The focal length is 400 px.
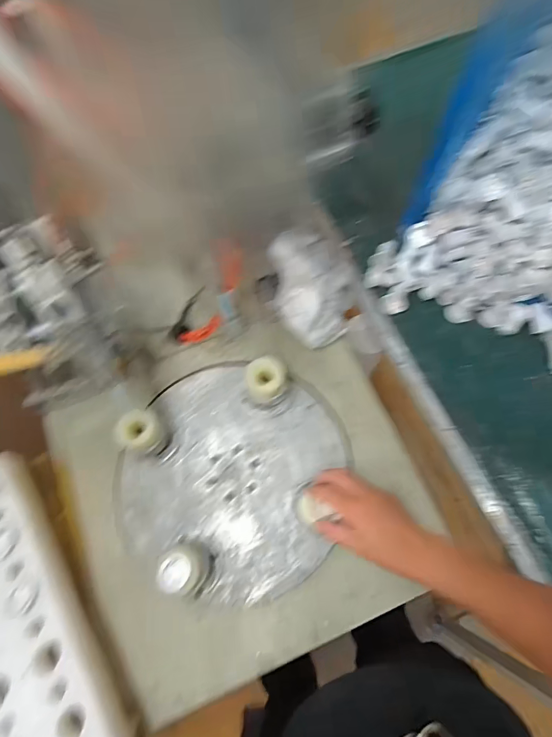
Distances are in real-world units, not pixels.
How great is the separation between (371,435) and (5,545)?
50.2 cm

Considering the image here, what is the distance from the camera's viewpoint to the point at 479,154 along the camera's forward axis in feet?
1.905

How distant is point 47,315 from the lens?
41.0 cm

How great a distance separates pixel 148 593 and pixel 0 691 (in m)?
0.171

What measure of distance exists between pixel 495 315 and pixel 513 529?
29.9 cm

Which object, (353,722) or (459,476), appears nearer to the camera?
(353,722)

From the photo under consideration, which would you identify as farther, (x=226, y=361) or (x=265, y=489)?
(x=226, y=361)

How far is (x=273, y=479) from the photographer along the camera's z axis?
591 mm

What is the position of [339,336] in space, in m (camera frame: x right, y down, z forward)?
(0.104, -0.052, 0.645)

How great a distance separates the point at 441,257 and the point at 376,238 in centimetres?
14.3

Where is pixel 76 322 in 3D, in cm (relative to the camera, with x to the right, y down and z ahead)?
(-21.4, -4.9, 42.7)

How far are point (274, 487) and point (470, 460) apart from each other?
273mm

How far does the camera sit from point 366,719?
1.119 feet

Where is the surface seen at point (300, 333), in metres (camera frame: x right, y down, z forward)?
(0.038, -0.055, 0.619)

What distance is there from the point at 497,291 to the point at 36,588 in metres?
0.727

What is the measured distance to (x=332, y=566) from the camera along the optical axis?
54.7cm

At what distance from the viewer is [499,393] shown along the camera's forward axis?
1.873 ft

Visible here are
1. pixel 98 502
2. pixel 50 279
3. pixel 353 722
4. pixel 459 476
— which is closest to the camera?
pixel 353 722

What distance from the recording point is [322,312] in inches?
24.32

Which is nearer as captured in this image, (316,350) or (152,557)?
(152,557)

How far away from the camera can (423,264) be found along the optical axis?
0.614 meters

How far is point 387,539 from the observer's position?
1.298 ft

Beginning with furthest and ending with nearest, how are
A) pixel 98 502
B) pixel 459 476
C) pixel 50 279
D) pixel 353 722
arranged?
1. pixel 98 502
2. pixel 459 476
3. pixel 50 279
4. pixel 353 722
